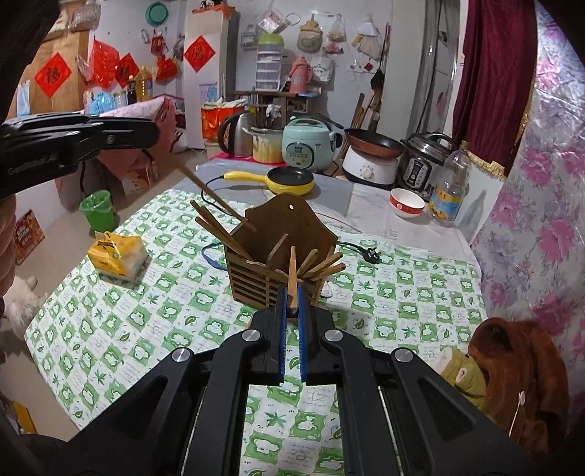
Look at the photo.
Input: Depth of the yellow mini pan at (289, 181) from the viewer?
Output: around 67.0 cm
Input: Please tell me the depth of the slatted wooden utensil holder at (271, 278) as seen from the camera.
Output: around 30.4 cm
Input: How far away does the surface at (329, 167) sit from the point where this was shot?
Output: around 89.7 cm
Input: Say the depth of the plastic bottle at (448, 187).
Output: around 57.9 cm
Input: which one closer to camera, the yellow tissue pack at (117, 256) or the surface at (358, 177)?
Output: the yellow tissue pack at (117, 256)
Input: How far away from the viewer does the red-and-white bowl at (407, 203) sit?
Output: around 63.5 cm
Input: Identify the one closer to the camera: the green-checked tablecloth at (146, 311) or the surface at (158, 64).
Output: the green-checked tablecloth at (146, 311)
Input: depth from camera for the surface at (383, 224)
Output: around 60.8 cm
